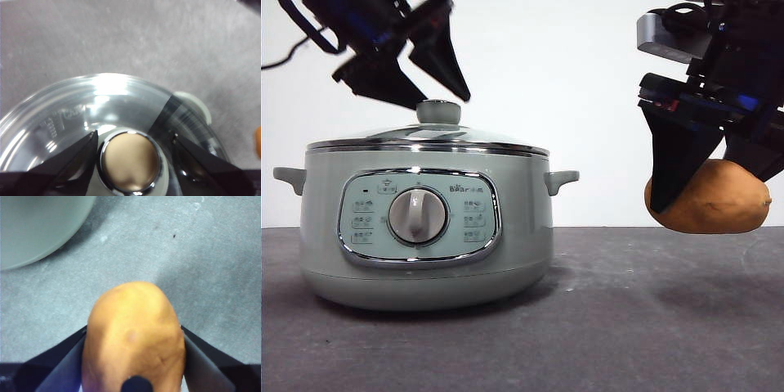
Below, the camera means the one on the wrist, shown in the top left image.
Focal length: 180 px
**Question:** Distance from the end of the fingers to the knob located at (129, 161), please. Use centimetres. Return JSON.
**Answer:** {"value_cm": 1.8}

